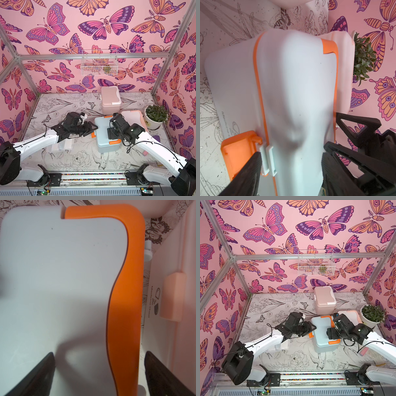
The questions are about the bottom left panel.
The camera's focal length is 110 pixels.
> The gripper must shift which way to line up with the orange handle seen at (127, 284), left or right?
Right
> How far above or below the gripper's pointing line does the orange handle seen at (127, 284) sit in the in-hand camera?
5.5 cm up
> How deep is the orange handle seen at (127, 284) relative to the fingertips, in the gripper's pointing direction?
2.3 cm
